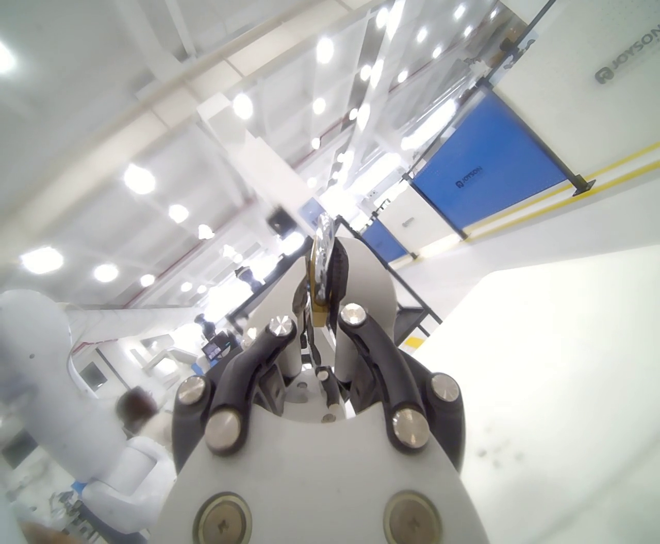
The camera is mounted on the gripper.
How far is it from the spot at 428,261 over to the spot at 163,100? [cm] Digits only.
384.9
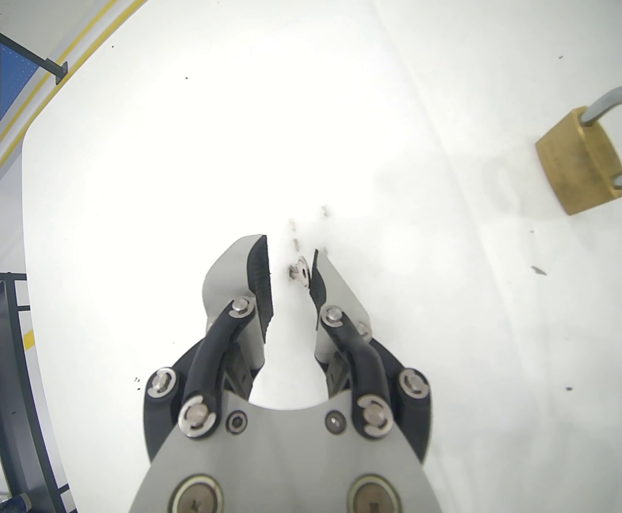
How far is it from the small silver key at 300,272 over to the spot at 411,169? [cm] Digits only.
9.4
